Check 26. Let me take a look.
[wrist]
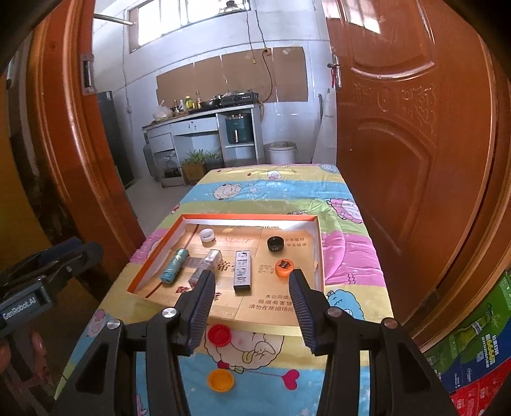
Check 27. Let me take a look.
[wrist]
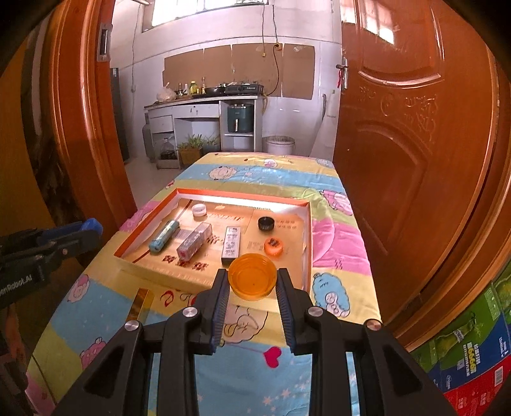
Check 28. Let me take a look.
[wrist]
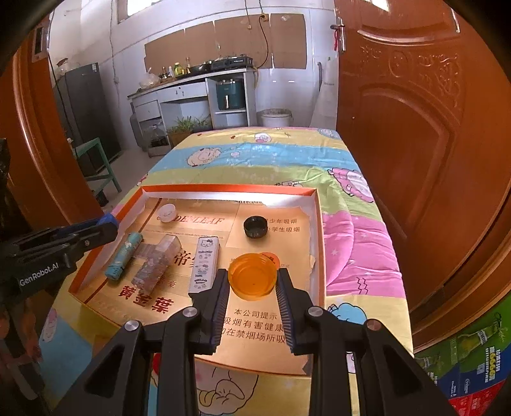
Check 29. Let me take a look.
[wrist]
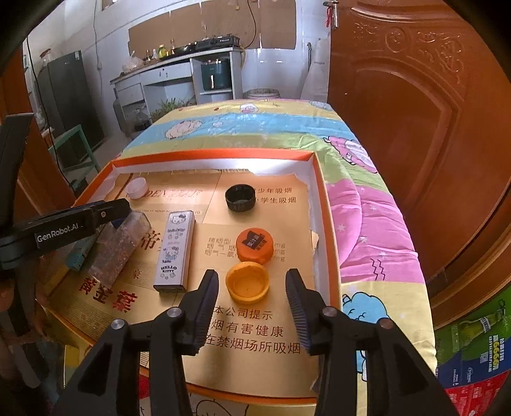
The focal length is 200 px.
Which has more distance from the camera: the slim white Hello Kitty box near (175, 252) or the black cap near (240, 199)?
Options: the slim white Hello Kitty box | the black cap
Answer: the black cap
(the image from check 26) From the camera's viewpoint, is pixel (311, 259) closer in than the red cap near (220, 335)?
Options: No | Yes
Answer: No
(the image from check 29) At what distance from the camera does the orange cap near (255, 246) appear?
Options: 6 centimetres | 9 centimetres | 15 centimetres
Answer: 15 centimetres
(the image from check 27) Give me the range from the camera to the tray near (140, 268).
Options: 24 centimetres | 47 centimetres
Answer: 24 centimetres
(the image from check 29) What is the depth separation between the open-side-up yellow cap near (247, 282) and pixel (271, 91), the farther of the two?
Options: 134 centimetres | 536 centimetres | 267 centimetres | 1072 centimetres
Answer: 134 centimetres
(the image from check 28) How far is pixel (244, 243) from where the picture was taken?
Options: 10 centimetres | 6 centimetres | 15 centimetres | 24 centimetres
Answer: 24 centimetres
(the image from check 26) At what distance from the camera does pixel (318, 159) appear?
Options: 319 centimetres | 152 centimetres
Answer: 152 centimetres
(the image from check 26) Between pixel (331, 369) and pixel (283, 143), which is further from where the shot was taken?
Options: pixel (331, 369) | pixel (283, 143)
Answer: pixel (283, 143)
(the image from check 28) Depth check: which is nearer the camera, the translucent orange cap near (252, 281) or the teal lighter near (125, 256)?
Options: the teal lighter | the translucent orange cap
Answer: the translucent orange cap
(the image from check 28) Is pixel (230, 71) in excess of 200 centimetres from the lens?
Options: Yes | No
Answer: No
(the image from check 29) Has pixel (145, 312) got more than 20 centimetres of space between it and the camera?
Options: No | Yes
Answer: No
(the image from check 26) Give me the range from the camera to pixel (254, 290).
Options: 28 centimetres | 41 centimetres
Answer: 28 centimetres
